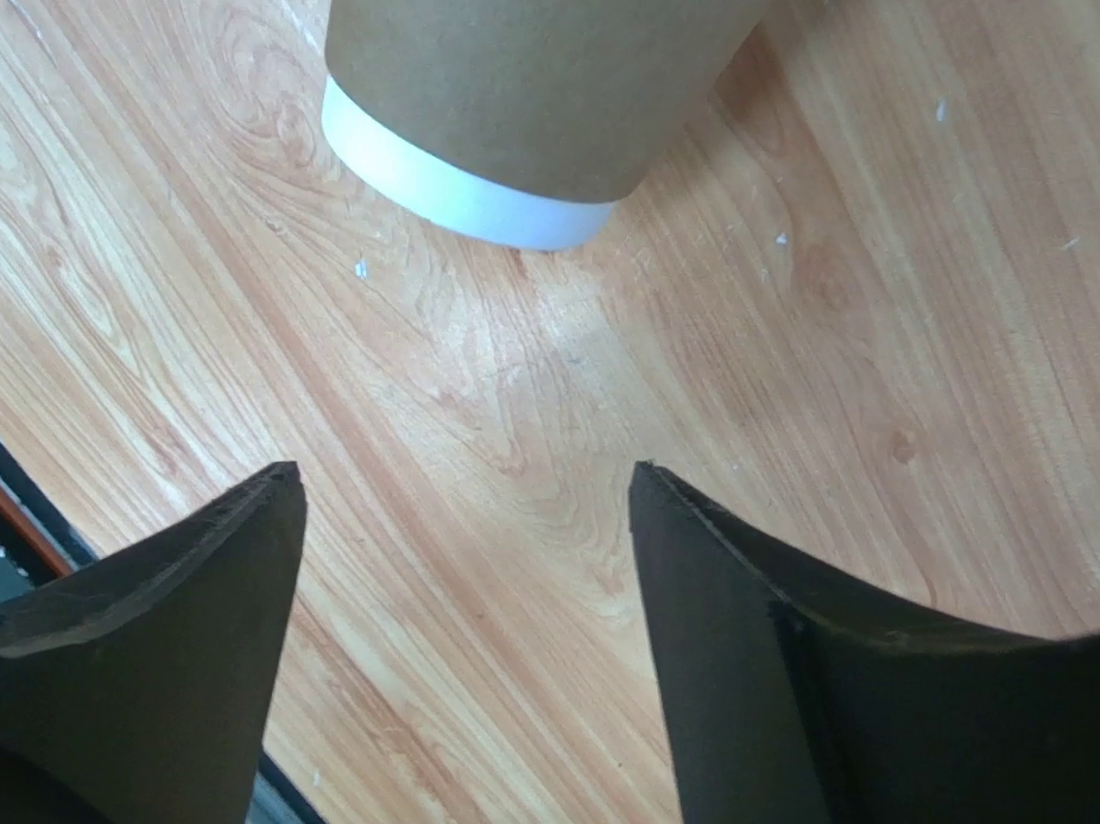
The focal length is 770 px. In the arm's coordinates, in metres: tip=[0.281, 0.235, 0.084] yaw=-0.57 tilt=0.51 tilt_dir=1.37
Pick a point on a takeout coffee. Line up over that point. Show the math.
Takeout coffee: pixel (539, 77)
Spot straight below the gripper: (516, 359)
Error right in the image ≈ 0.014 m
Error up in the image ≈ 0.073 m
Image right, in the arm's axes = (cos(yaw), sin(yaw)) = (cos(-0.57), sin(-0.57)) = (0.842, -0.540)
Image up, in the arm's axes = (-sin(yaw), cos(yaw)) = (0.540, 0.842)
Move = error right · image right + error up · image up = 0.014 · (0.842, -0.540) + 0.073 · (0.540, 0.842) = (0.051, 0.054) m
Goal = tip + move = (0.281, 0.235) + (0.051, 0.054) = (0.332, 0.289) m
Length of the move = √(0.051² + 0.054²) = 0.074 m
Lined up before the move (within 0.02 m)? 0.074 ≥ 0.02, so no
